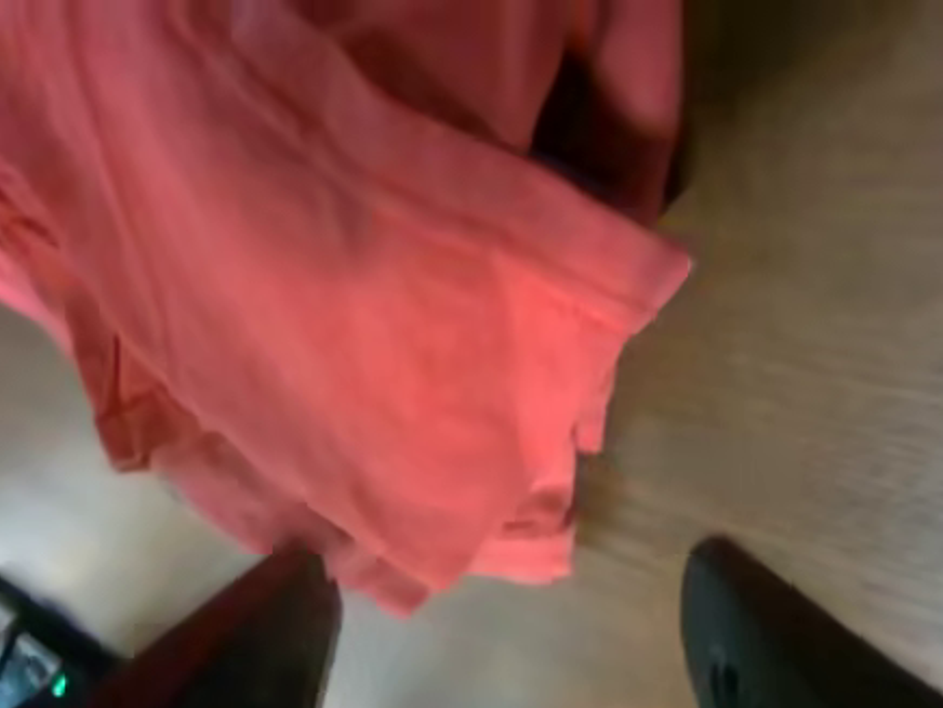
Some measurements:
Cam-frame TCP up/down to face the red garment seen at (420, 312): up
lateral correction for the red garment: left
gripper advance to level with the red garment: 0.051 m
